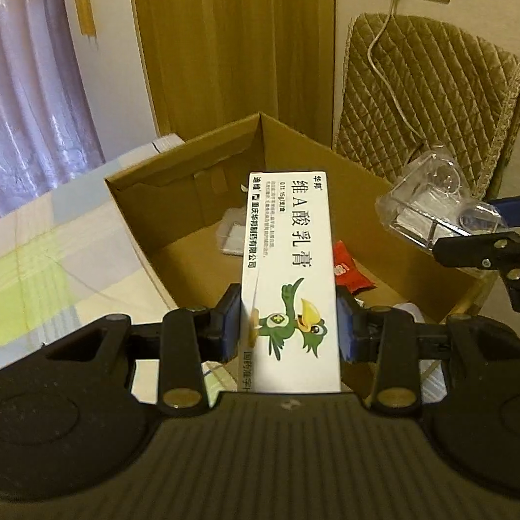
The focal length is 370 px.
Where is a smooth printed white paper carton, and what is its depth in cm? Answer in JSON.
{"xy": [292, 274], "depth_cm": 14.0}
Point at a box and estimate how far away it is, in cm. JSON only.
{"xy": [297, 146], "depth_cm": 40.7}
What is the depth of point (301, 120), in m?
0.92
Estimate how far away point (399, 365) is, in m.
0.07
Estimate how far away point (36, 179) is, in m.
1.22
